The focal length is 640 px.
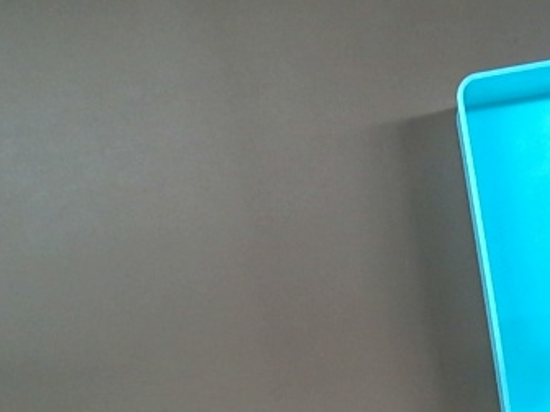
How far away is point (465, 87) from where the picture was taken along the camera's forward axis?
1.475 feet

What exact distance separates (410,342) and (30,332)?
1.108ft

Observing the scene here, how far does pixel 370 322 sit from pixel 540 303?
150mm

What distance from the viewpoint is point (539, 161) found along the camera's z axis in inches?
20.38

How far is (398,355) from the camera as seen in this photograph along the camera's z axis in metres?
0.54

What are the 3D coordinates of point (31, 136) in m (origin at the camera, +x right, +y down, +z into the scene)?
(-0.205, -0.058, 0.589)

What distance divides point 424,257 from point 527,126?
142mm

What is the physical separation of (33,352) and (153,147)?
21.4 centimetres

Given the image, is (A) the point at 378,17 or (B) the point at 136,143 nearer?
(A) the point at 378,17

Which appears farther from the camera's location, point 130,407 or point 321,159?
point 130,407

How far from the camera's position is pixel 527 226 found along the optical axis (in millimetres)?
520

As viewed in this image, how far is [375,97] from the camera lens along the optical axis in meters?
0.54

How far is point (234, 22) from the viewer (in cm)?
55.6

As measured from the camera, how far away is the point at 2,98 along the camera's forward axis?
1.942 ft

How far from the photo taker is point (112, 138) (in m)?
0.58

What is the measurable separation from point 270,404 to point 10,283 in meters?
0.25

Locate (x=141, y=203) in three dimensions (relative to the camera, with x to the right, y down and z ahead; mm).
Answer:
(-113, -1, 574)

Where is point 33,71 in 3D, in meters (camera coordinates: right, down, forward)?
(-0.202, -0.113, 0.586)

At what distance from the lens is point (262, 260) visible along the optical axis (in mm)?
557

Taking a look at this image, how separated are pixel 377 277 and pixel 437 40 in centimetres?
20.7
